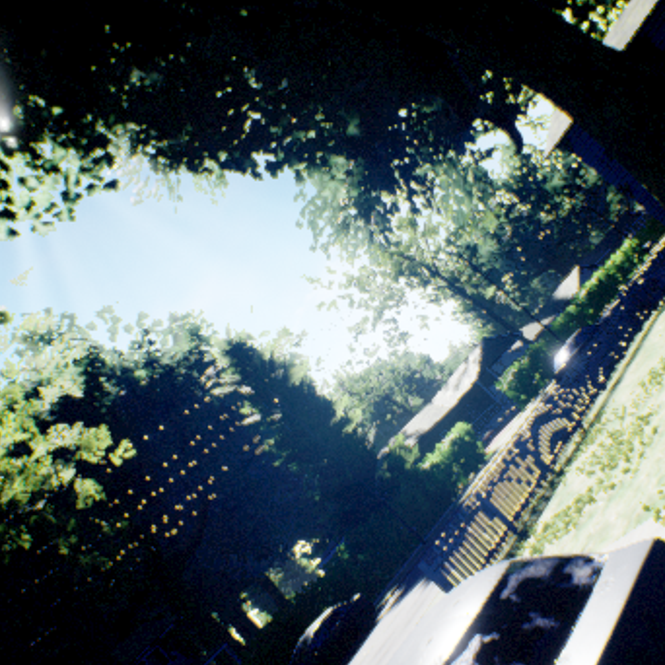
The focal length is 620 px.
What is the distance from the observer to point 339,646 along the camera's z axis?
2210 centimetres

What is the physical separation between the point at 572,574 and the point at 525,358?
44.9 meters

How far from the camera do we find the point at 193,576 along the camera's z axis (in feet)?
211

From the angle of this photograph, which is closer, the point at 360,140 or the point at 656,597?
the point at 656,597

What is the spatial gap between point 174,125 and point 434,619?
60.1ft

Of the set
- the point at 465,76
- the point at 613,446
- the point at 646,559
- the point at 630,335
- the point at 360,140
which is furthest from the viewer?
the point at 630,335

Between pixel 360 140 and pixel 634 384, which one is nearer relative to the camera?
pixel 634 384

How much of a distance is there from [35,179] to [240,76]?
4.80 m

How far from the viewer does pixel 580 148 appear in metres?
28.5

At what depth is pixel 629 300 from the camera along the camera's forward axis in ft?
78.9

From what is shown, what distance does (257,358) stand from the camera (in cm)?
4232

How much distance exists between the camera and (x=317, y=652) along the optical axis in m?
21.7

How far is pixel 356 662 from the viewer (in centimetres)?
1953

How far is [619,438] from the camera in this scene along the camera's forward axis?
490 inches

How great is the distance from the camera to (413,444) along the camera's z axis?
51.7m

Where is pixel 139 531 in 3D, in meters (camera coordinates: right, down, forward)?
(-15.83, 16.51, 52.58)

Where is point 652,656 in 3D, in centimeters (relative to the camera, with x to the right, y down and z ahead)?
(178, 179, 331)

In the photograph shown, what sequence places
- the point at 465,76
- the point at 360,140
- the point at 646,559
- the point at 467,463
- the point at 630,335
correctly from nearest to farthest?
the point at 646,559 → the point at 360,140 → the point at 465,76 → the point at 630,335 → the point at 467,463

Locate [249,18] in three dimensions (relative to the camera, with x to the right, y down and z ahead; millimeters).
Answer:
(-2303, -9015, 18173)

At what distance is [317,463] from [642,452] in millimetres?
32409

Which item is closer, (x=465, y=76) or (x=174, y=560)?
(x=465, y=76)

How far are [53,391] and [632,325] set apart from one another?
23446 millimetres

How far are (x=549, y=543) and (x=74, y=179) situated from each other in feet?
39.8
